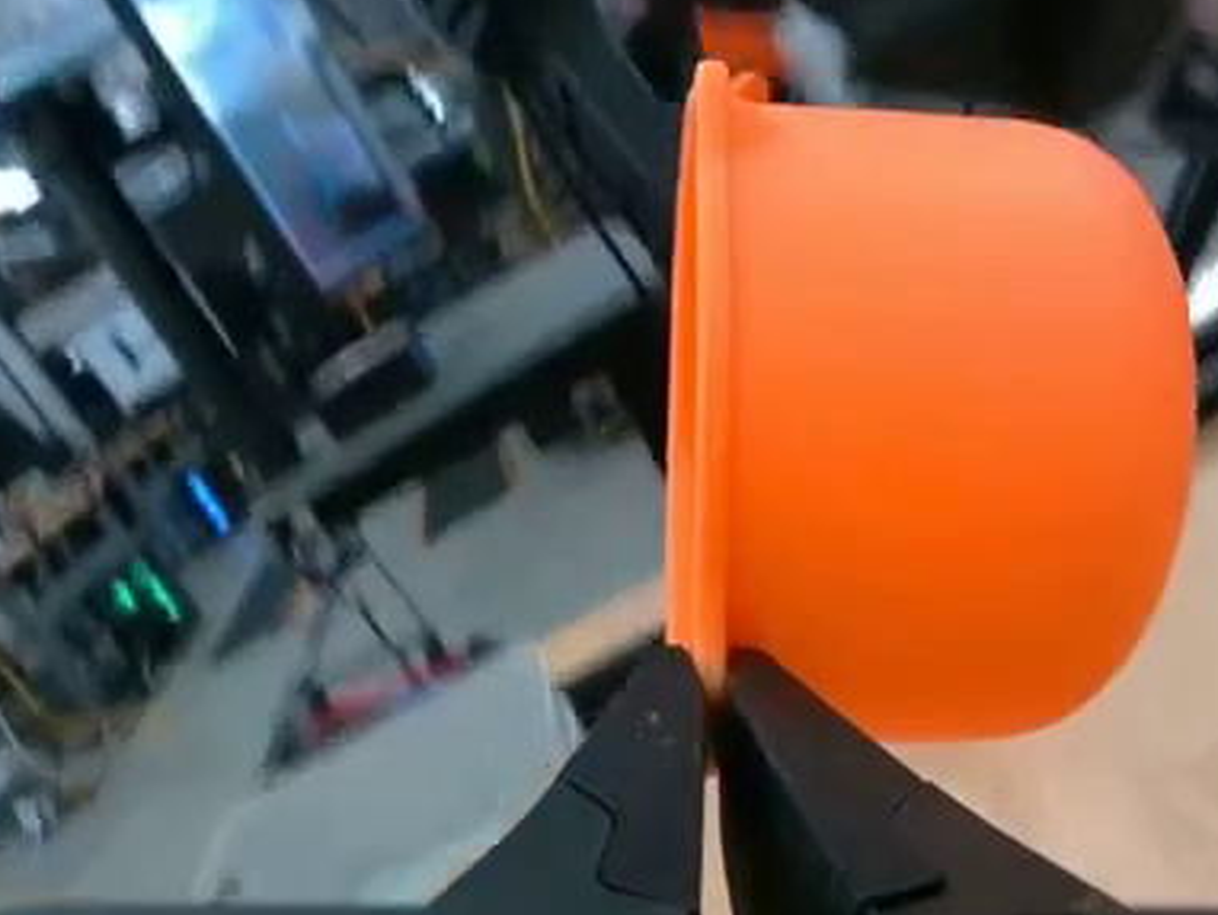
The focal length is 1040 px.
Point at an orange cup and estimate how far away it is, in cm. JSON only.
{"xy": [938, 363], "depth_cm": 10.7}
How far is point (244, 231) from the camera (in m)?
0.862
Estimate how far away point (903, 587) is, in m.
0.108
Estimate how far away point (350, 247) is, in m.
0.945
